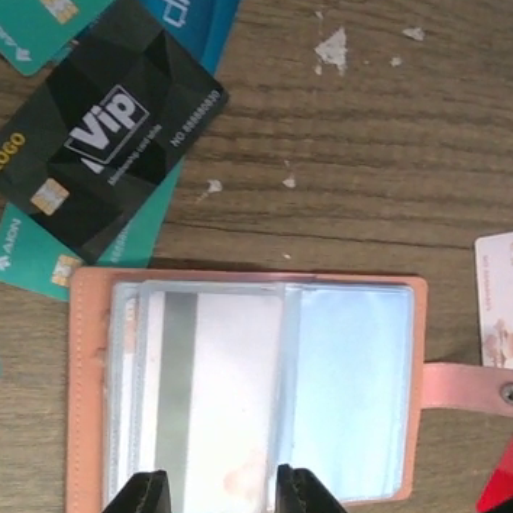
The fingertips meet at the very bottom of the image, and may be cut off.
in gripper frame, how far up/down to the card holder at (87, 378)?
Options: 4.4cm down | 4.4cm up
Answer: 4.4cm down
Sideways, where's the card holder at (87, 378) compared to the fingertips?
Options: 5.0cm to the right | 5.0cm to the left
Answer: 5.0cm to the left
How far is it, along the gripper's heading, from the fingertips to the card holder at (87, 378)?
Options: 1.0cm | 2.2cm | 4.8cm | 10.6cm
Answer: 10.6cm
